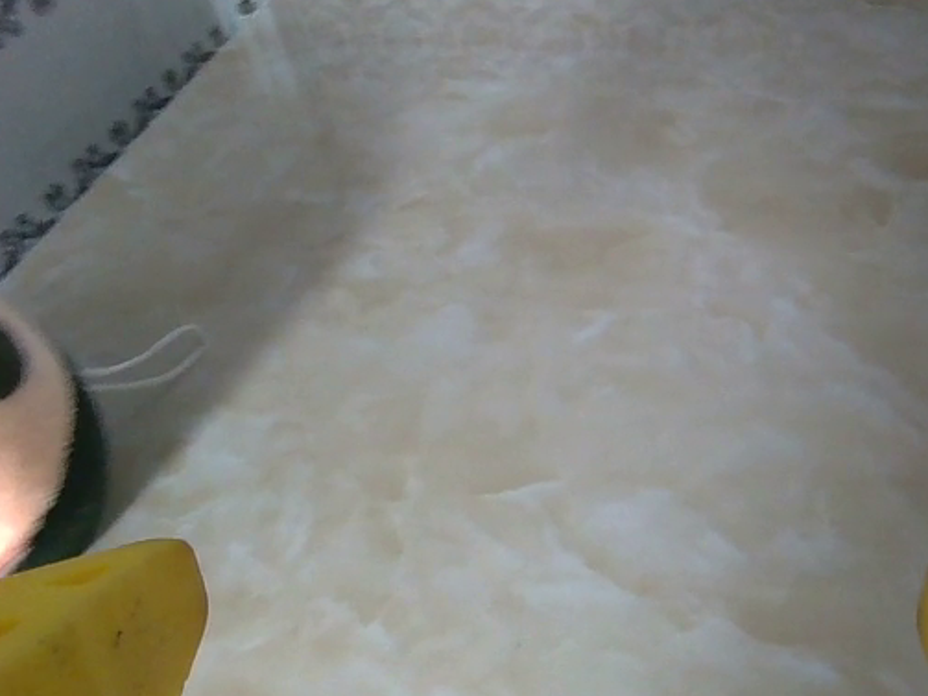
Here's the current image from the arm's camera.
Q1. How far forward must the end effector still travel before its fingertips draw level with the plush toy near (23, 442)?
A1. around 5.4 centimetres

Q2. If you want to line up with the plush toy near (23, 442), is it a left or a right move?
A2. left

